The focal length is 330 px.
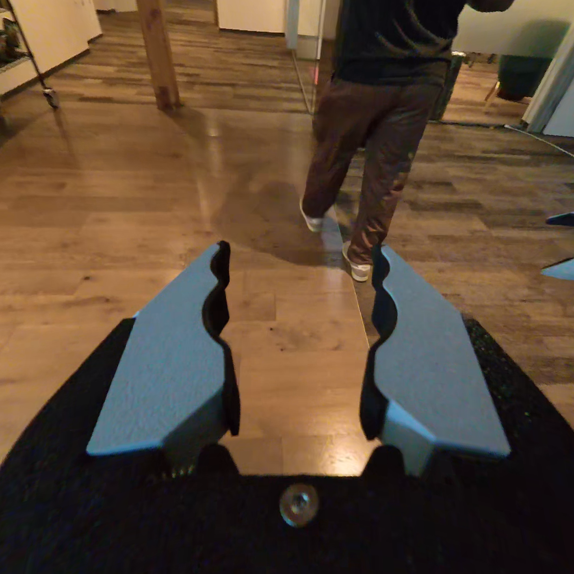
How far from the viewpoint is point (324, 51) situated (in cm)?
266.4

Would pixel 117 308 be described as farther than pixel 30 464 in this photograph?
Yes

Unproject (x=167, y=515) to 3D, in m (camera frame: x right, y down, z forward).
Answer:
(-0.017, 0.034, 0.051)

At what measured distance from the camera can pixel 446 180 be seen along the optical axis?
2521mm

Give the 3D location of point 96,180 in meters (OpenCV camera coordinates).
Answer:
(-1.247, -0.712, 2.217)

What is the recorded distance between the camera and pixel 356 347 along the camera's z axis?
1.388 m

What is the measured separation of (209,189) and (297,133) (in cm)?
123.3

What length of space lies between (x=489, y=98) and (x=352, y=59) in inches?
155.74

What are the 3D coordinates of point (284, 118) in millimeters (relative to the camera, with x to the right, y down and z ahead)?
(-12, -1691, 3218)

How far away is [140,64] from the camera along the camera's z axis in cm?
429.2

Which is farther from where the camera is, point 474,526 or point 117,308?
point 117,308

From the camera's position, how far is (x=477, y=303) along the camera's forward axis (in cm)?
160.8

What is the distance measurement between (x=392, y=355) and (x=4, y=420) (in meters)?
1.486

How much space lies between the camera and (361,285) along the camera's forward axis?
5.409ft

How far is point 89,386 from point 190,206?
213.1 cm

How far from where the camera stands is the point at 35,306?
58.10 inches

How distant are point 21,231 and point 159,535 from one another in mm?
2284

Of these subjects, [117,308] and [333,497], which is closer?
[333,497]

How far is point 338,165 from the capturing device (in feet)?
4.916

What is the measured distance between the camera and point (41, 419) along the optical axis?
0.227 ft

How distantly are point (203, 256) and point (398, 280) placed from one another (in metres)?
0.071
